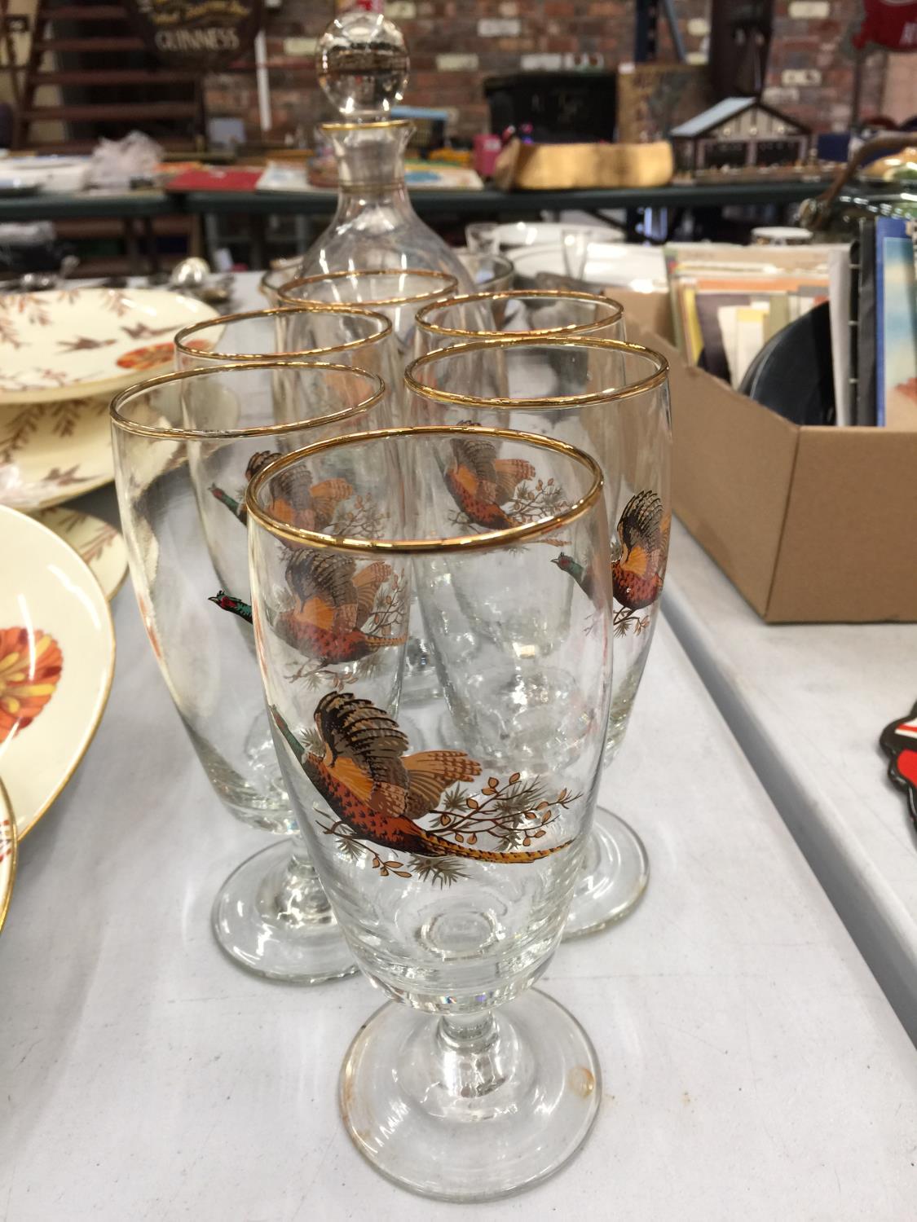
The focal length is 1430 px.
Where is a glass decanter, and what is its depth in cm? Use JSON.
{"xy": [371, 156], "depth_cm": 77.5}
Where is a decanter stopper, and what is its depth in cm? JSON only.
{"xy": [362, 65], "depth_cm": 78.0}
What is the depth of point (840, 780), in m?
0.59
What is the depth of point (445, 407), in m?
0.50
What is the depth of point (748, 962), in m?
0.54
